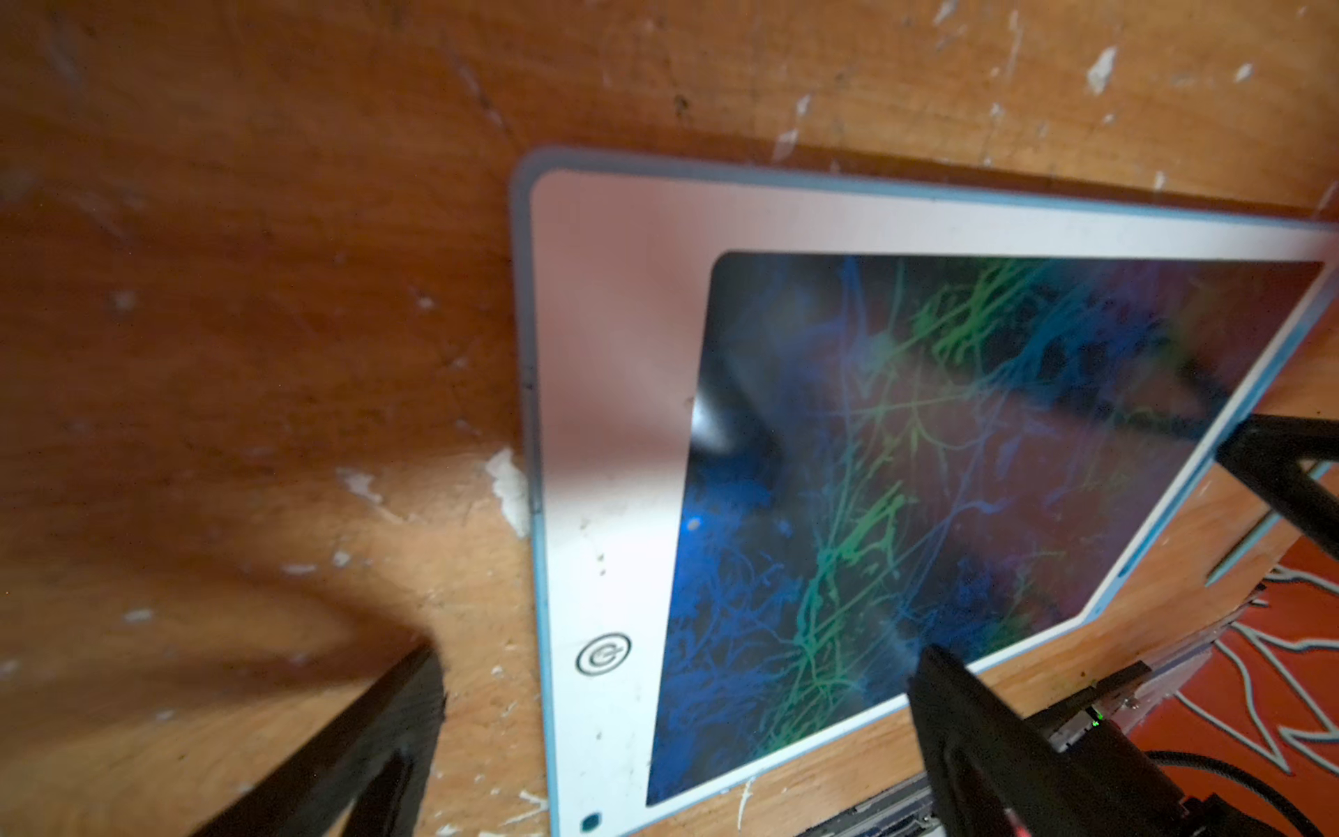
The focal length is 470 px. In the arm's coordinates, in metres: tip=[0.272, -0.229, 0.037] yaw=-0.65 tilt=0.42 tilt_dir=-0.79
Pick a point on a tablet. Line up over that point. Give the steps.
Tablet: pixel (886, 405)
Spot straight below the gripper: (644, 606)
Offset right in the picture ≈ 0.060 m
Offset up in the picture ≈ 0.038 m
Picture right, in the arm's axes = (cos(yaw), sin(yaw)) = (cos(-0.65), sin(-0.65)) = (0.796, -0.605)
Picture up, in the arm's axes = (-sin(yaw), cos(yaw)) = (0.605, 0.796)
Move = offset right * picture right + offset up * picture up = 0.060 * (0.796, -0.605) + 0.038 * (0.605, 0.796) = (0.071, -0.006) m
Target = tip + move = (0.272, -0.229) + (0.071, -0.006) = (0.343, -0.235) m
Distance to move = sqrt(0.071^2 + (-0.006)^2) = 0.071 m
Already lined up (within 0.02 m)? 0.071 >= 0.02, so no
